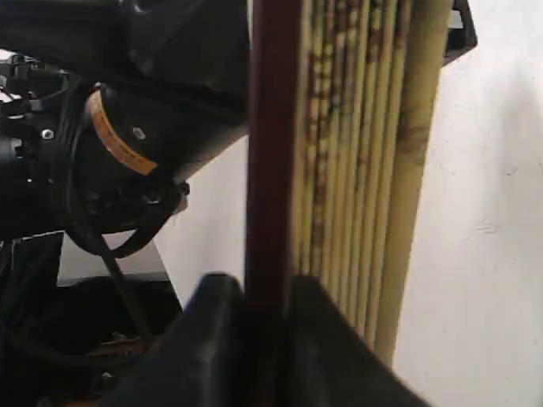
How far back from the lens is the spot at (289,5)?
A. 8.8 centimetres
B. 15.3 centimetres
A. 8.8 centimetres
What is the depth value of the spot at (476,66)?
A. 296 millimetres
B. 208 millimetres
A. 296 millimetres
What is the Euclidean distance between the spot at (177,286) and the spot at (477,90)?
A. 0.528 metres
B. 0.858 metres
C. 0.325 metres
A. 0.528 metres
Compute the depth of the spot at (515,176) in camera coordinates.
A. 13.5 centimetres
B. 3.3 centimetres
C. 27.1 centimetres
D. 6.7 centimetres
C. 27.1 centimetres
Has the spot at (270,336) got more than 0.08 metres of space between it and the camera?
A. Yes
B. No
A. Yes
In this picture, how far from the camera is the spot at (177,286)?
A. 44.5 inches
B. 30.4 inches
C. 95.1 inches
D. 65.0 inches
B. 30.4 inches
